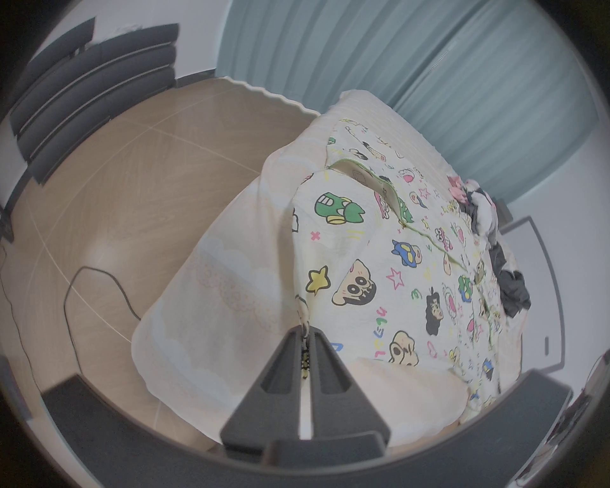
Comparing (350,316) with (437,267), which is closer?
(350,316)

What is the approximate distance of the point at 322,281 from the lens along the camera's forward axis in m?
0.11

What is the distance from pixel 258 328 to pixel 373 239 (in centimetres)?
13.8

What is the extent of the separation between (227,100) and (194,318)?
57.59 inches

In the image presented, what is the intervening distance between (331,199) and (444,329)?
8.65 inches

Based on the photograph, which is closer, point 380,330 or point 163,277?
point 380,330

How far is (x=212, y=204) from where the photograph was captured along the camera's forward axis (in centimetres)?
56.6

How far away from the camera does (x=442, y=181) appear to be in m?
0.49

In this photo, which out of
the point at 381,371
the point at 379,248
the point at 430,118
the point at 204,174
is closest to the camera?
the point at 381,371

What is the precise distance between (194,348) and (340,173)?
22.1cm

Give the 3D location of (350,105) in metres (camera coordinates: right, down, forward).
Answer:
(0.160, -0.485, 0.455)

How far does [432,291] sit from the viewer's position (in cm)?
17.8

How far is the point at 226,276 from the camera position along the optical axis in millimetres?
111

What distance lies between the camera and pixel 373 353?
0.359 ft

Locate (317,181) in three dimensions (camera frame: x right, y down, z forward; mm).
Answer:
(14, -66, 168)

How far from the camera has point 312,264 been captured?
11.1cm

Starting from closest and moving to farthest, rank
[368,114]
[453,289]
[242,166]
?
[453,289] → [368,114] → [242,166]

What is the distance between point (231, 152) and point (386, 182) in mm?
782

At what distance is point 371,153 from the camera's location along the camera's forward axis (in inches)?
10.83

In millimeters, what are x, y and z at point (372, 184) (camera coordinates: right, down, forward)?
(91, -80, 203)

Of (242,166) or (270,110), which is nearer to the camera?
(242,166)

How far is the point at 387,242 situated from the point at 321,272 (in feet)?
0.37

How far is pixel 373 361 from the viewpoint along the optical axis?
0.354 ft
